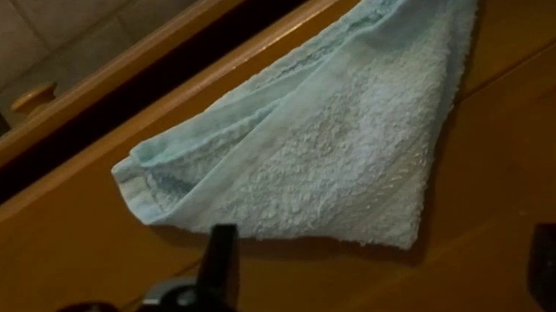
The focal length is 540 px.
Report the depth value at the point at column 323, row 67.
~286 mm

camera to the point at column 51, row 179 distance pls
~305 mm

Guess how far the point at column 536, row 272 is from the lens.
~154 mm

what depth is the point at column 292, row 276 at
~322 mm

